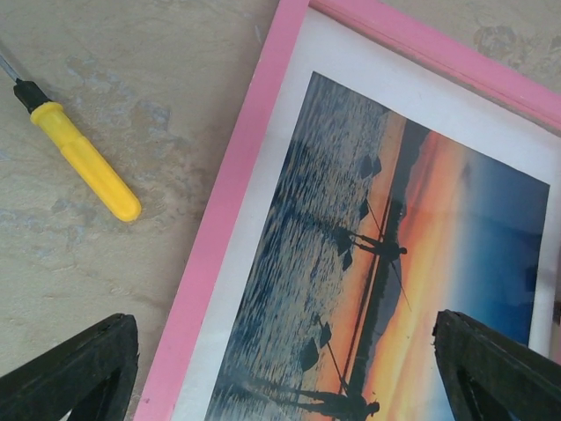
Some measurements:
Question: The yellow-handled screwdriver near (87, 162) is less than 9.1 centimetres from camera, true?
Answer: No

